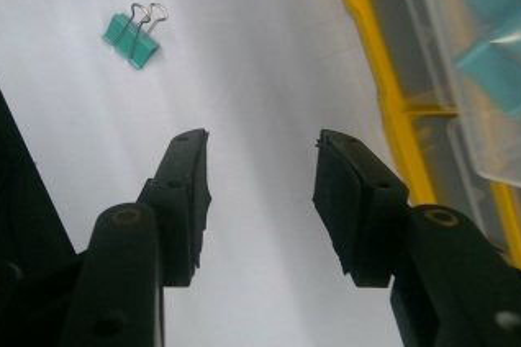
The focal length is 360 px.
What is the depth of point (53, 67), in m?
0.310
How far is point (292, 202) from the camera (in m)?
0.349
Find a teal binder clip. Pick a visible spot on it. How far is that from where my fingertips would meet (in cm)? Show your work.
Where the fingertips would meet: at (261, 171), depth ~ 11.2 cm
Teal binder clip: at (136, 46), depth ~ 30.5 cm
Ahead = object depth - fingertip depth = 30.5 - 11.2 = 19.3 cm
Right of the fingertips ~ -9.2 cm
Down from the fingertips ~ -9.6 cm
Straight-line distance = sqrt(ahead**2 + right**2 + down**2) = sqrt(19.3**2 + (-9.2)**2 + (-9.6)**2) = 23.4 cm
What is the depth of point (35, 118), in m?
0.312
